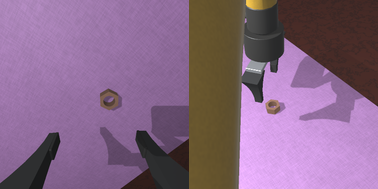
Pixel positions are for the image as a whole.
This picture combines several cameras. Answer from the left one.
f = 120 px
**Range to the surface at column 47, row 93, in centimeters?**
Roughly 18.0 centimeters

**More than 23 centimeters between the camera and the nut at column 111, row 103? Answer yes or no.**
No

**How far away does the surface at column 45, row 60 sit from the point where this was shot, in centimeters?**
Roughly 16.2 centimeters

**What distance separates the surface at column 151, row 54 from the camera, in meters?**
Roughly 0.155 meters

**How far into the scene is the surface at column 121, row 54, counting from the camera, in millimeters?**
Roughly 156 millimeters

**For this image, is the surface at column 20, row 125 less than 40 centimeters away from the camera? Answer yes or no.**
Yes

